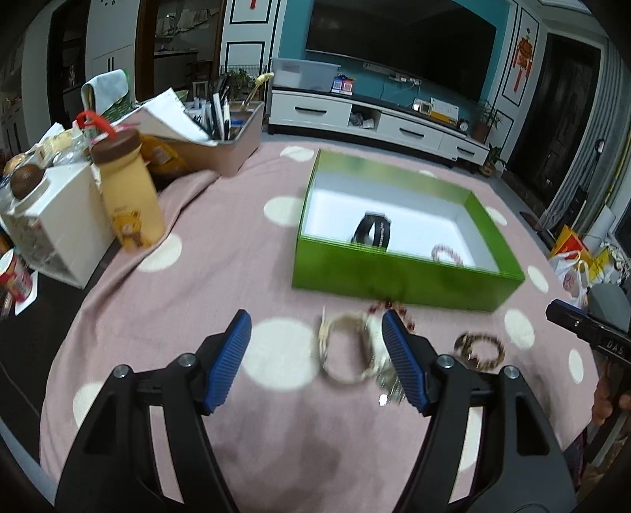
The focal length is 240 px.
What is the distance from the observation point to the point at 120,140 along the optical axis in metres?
0.17

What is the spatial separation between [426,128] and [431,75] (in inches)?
21.29

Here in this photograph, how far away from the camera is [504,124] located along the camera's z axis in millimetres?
1755

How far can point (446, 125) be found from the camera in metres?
1.69

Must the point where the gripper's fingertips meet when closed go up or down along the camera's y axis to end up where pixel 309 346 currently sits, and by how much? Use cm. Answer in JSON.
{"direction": "down", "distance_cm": 5.2}

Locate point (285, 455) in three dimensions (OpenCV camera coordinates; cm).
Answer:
(-2.3, 15.6, 13.4)

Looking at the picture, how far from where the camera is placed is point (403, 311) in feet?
0.80

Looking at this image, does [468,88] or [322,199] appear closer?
[322,199]

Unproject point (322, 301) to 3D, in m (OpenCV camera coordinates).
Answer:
(0.008, 0.052, 0.245)

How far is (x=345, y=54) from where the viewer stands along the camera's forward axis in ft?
4.79

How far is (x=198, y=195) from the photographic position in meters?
0.34

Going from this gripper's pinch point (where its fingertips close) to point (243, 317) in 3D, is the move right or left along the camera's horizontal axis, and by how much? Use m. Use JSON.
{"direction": "left", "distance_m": 0.034}

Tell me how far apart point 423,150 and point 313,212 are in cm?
192.4

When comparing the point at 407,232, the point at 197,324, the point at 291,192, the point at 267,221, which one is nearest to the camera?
the point at 197,324

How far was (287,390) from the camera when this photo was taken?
0.573 feet

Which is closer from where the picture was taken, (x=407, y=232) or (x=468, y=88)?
(x=407, y=232)

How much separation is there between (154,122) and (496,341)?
52.1cm

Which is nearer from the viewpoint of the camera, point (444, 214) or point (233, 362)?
point (233, 362)

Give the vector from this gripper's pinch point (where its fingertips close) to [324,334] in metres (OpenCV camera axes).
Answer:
(0.008, 0.038, 0.070)

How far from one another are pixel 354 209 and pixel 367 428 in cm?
29.7

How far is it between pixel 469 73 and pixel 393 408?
8.357 feet

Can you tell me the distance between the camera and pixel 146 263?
0.23m

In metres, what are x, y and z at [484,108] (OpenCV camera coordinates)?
(1.683, -1.409, 1.659)

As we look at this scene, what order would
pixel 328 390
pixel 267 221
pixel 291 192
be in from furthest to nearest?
pixel 291 192 → pixel 267 221 → pixel 328 390

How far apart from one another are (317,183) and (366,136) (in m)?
1.64

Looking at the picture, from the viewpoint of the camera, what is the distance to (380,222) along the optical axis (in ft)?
0.84

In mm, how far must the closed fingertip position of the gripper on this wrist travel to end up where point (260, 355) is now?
97
